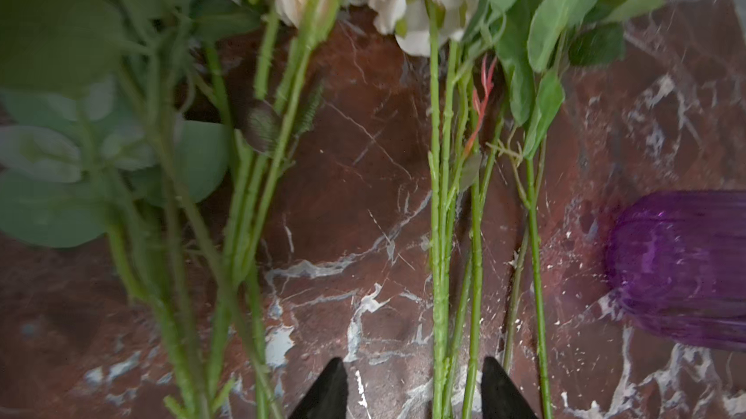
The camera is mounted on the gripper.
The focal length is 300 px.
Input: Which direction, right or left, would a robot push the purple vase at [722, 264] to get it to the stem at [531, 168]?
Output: Left
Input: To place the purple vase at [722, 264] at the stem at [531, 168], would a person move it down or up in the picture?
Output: Up
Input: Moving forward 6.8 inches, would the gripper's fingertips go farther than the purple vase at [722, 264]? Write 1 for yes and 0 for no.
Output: 1
